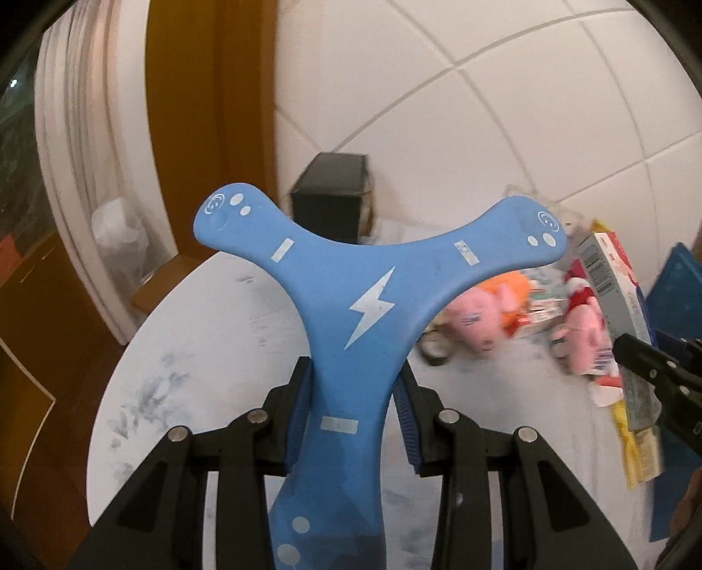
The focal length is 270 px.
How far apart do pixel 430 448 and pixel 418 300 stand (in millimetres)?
68

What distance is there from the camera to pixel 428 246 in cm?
13.2

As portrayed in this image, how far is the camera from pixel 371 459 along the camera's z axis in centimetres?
9.8

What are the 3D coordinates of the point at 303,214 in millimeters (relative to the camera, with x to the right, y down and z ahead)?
(-70, -126, 396)

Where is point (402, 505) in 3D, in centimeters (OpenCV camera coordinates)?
(5.9, 23.3, 23.0)

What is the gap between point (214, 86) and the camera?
446 millimetres

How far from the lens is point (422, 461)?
0.213 feet

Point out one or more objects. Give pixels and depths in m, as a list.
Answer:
- black box [329,197]: 0.378 m
- blue three-armed boomerang [373,303]: 0.122 m
- round tin [435,349]: 0.379 m
- round white table [206,351]: 0.369 m

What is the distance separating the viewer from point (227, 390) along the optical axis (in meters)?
0.326

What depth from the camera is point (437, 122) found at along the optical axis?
516mm

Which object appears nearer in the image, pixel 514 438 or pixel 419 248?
pixel 514 438

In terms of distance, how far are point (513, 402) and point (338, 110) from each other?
0.721 metres

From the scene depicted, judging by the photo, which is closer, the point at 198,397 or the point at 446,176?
the point at 198,397

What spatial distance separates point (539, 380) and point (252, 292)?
1.725 ft

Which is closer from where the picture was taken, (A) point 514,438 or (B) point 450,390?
(A) point 514,438

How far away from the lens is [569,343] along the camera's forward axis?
1.101ft

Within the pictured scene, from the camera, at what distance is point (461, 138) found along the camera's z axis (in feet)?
1.712

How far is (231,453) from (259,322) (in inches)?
14.88
